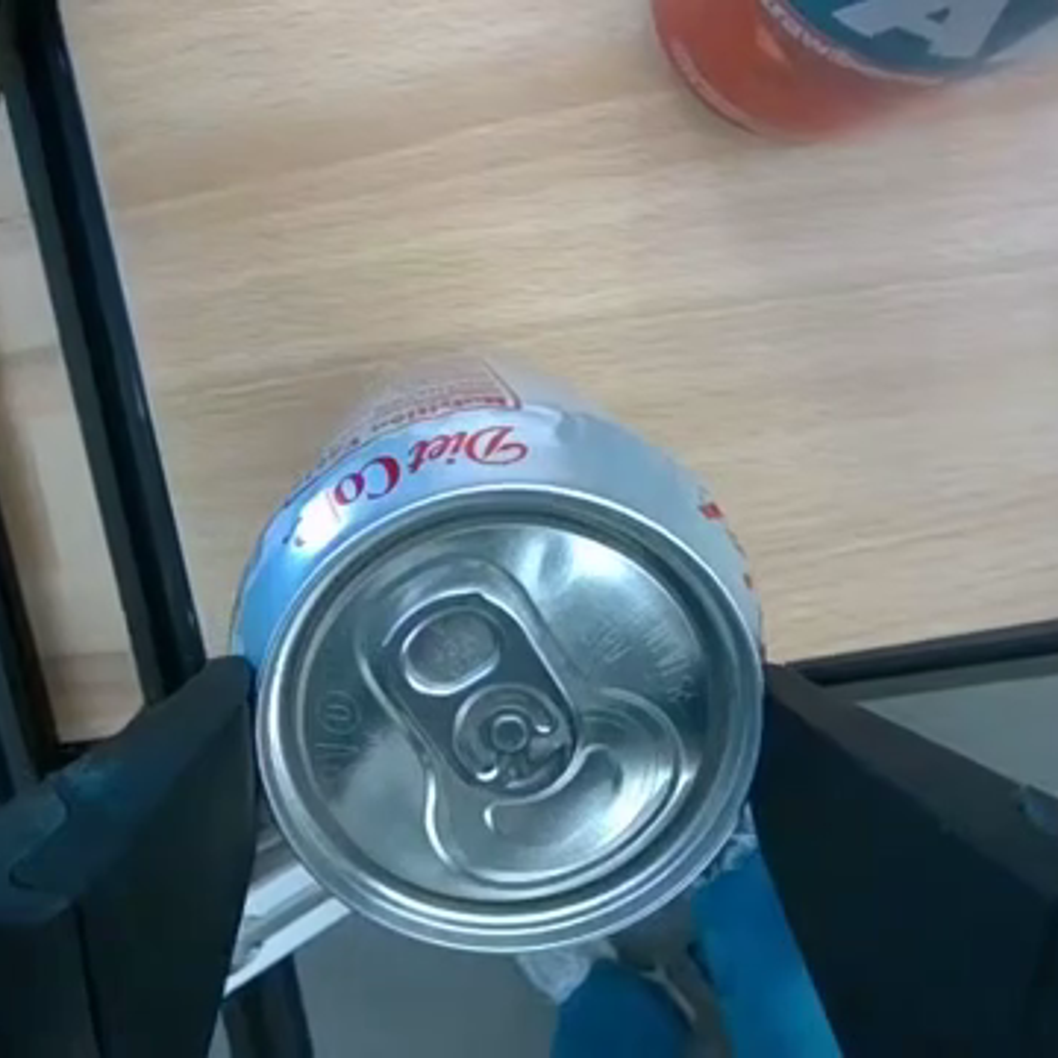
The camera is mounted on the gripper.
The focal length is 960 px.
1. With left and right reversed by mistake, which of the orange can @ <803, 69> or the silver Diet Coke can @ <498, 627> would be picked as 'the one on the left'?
the orange can
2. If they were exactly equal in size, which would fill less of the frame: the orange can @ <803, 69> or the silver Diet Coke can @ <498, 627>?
the orange can
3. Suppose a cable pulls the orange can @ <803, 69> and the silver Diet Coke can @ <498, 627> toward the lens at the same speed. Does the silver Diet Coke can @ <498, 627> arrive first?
yes
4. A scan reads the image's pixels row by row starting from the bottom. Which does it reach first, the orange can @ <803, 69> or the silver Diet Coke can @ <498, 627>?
the silver Diet Coke can
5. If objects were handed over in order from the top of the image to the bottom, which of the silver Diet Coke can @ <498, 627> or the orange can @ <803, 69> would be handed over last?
the silver Diet Coke can
